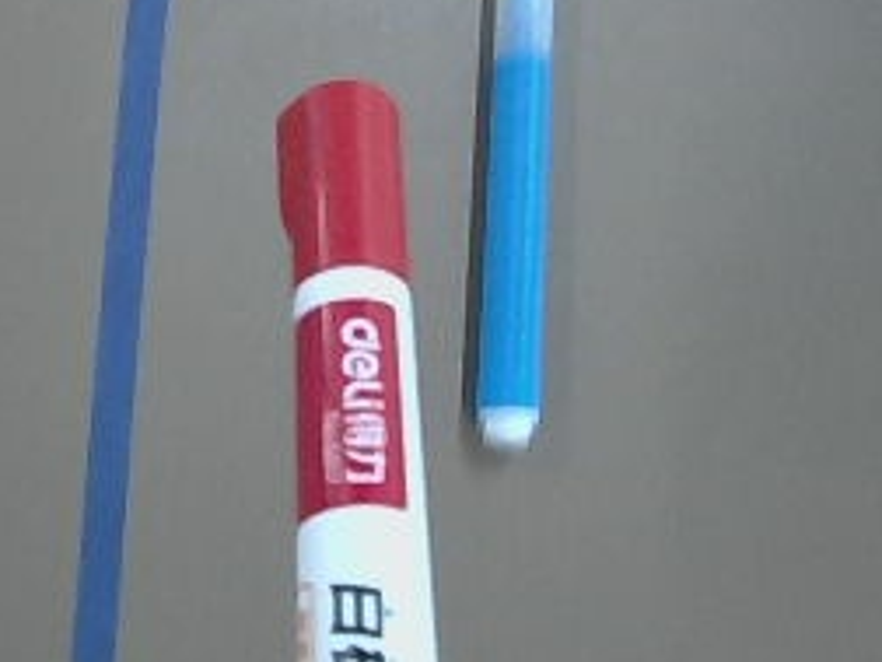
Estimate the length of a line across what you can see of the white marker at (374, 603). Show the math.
Physical size ~ 1.4 cm
Edge pixels: (298, 609), (431, 599)
Apparent size = sqrt((431 - 298)**2 + (609 - 599)**2) = 133 px
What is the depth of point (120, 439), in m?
0.387
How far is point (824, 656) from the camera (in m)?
0.426
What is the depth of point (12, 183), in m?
0.392
